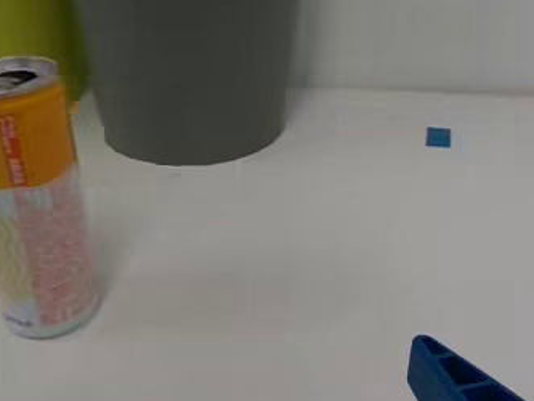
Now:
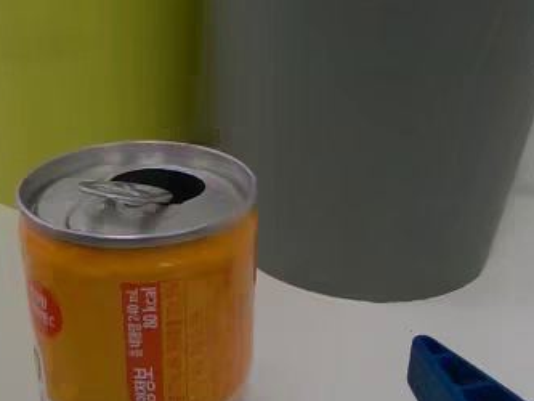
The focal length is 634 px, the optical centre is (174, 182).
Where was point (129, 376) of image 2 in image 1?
[7, 164]
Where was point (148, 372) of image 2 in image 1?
[16, 161]
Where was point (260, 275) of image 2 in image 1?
[126, 158]
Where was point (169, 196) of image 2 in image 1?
[19, 80]
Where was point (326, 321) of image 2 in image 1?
[167, 179]
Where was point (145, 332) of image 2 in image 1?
[11, 140]
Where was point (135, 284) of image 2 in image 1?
[2, 115]
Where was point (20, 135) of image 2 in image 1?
out of view
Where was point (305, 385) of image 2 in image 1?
[148, 214]
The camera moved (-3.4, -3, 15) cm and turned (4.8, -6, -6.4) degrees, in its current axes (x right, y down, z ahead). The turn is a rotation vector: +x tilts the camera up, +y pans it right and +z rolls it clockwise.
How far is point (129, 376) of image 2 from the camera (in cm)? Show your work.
Match in image 1: (7, 164)
Lens distortion: small
Without the rotation = (7, 164) rotated by (-4.8, 6, 6.4) degrees = (76, 202)
Shift in y = 202 - 376 = -174 px
Pixels from centre = 202 - 182 = 20 px
Depth = (focal length × move down - pixels from centre × move ahead) / shift = (634 × (-3) - 20 × 15) / (-174) = (-1902 - 300) / (-174) = -2202 / (-174) = 12.7 cm
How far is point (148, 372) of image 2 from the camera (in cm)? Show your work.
Match in image 1: (16, 161)
Lens distortion: small
Without the rotation = (16, 161) rotated by (-4.8, 6, 6.4) degrees = (85, 200)
Shift in y = 200 - 372 = -172 px
Pixels from centre = 200 - 182 = 18 px
Depth = (focal length × move down - pixels from centre × move ahead) / shift = (634 × (-3) - 18 × 15) / (-172) = (-1902 - 270) / (-172) = -2172 / (-172) = 12.6 cm
